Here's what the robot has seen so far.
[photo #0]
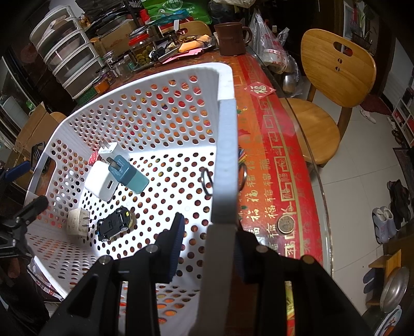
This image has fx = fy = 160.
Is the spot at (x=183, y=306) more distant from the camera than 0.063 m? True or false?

true

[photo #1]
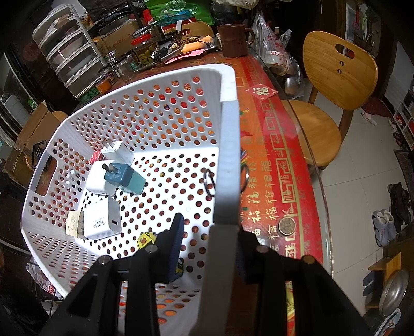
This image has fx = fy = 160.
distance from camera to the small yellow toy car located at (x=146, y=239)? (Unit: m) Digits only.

0.161

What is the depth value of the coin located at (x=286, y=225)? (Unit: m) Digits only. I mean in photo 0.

0.163

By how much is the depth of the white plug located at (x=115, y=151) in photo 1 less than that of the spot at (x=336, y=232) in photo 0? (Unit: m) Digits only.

0.477

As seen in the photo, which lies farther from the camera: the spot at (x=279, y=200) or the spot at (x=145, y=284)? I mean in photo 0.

spot at (x=279, y=200)

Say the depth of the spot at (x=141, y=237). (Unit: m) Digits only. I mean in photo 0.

0.185

